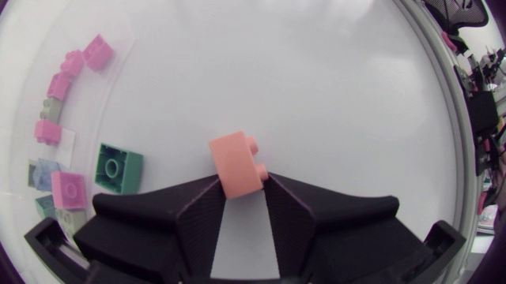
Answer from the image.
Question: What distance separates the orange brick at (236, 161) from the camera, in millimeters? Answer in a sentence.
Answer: The orange brick at (236, 161) is at a depth of 88 millimeters.

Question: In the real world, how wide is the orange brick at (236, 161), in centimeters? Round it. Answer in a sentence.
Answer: The orange brick at (236, 161) is approximately 2 centimeters in width.

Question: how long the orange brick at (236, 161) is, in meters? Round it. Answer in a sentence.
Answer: The overall length of the orange brick at (236, 161) works out to 0.03 meters.

